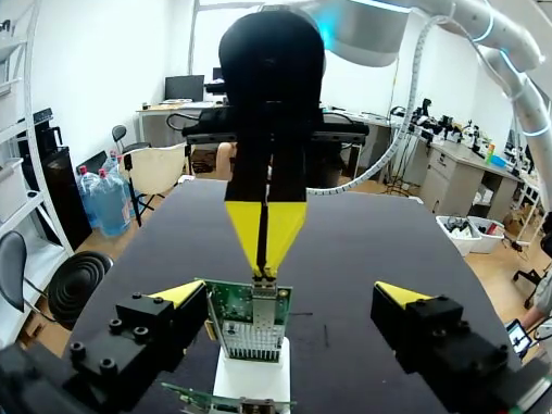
How far away from the viewer does the optical module seen at x=264, y=286 sit (metres)? Answer: 0.14 metres
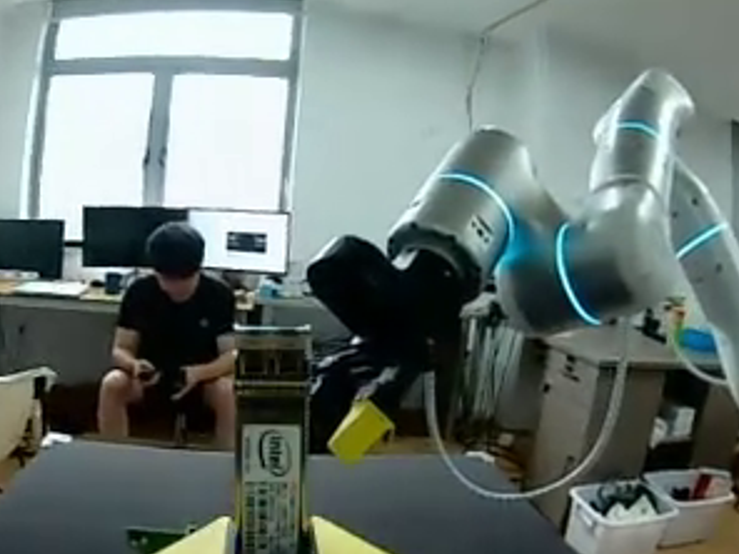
How far away from the viewer does pixel x=470, y=165 sit (metres)? Answer: 0.49 metres
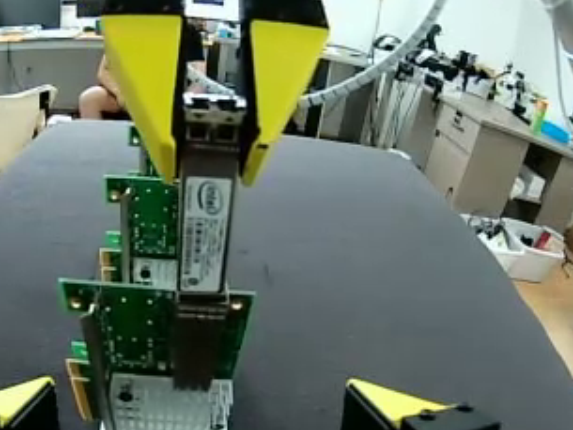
How far away from the viewer does the optical module seen at x=203, y=184 sit (metres)? Answer: 0.11 metres
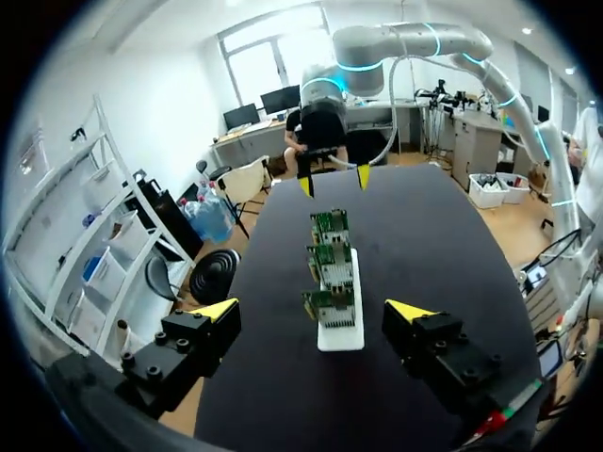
How far away from the viewer does the holder seen at x=341, y=333 sit (metres)? Answer: 0.31 metres
